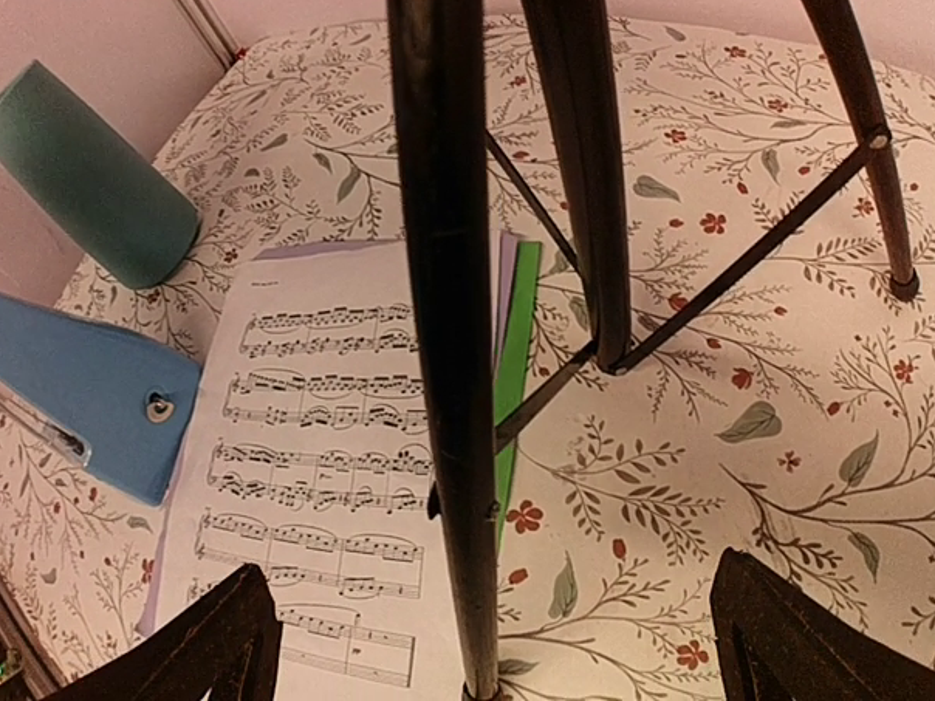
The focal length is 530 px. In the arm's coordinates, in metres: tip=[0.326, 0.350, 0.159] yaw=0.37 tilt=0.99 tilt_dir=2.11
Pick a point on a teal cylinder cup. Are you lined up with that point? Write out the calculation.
Teal cylinder cup: at (109, 198)
Where the gripper would land if lowered straight down: (577, 597)
Gap right in the picture ≈ -0.319 m
Gap up in the picture ≈ 0.257 m
Picture right, in the arm's axes = (cos(yaw), sin(yaw)) = (cos(0.37), sin(0.37)) = (0.932, 0.362)
Picture up, in the arm's axes = (-sin(yaw), cos(yaw)) = (-0.362, 0.932)
Move = gap right × picture right + gap up × picture up = -0.319 × (0.932, 0.362) + 0.257 × (-0.362, 0.932) = (-0.390, 0.124) m
Goal = tip + move = (0.326, 0.350) + (-0.390, 0.124) = (-0.064, 0.474) m
Length of the move = √((-0.390)² + 0.124²) = 0.409 m
Lined up (within 0.02 m)? 0.409 ≥ 0.02, so no
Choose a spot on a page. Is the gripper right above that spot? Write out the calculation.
Page: at (305, 477)
Where the gripper would land if lowered straight down: (577, 597)
Gap right in the picture ≈ -0.149 m
Gap up in the picture ≈ 0.067 m
Picture right, in the arm's axes = (cos(yaw), sin(yaw)) = (cos(0.37), sin(0.37)) = (0.932, 0.362)
Picture up, in the arm's axes = (-sin(yaw), cos(yaw)) = (-0.362, 0.932)
Move = gap right × picture right + gap up × picture up = -0.149 × (0.932, 0.362) + 0.067 × (-0.362, 0.932) = (-0.163, 0.009) m
Goal = tip + move = (0.326, 0.350) + (-0.163, 0.009) = (0.163, 0.359) m
Length of the move = √((-0.163)² + 0.009²) = 0.163 m
Lined up (within 0.02 m)? 0.163 ≥ 0.02, so no
